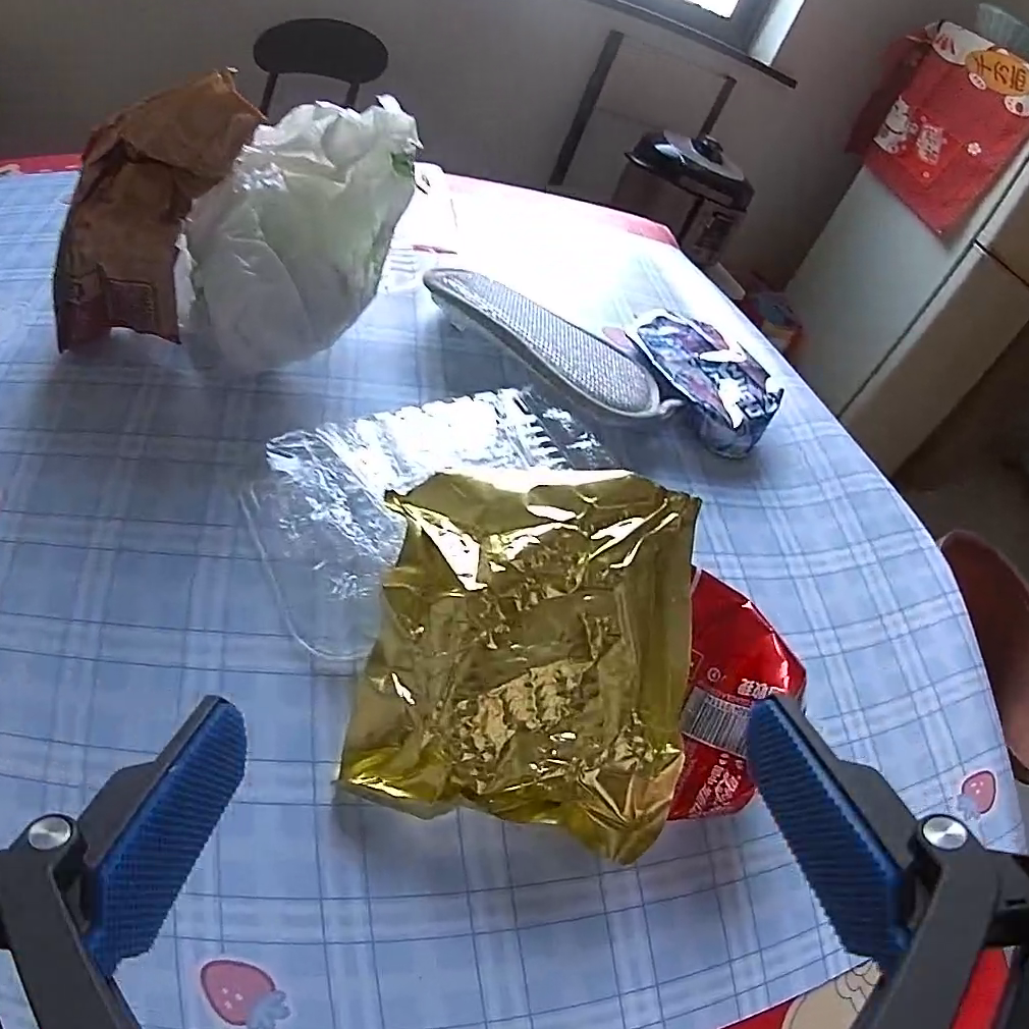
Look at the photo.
Operator: If this image were mirrored left-to-right, would the gold foil wrapper at (x=523, y=687) then be to the right or left of the brown packet at (x=160, y=154)?
Robot: Left.
Operator: If this photo were flipped upside down, would the gold foil wrapper at (x=523, y=687) appear below the brown packet at (x=160, y=154)?
Robot: No.
Operator: Sweeping your eyes across the image from right to left, which do you reach first, the brown packet at (x=160, y=154) or the gold foil wrapper at (x=523, y=687)?
Robot: The gold foil wrapper.
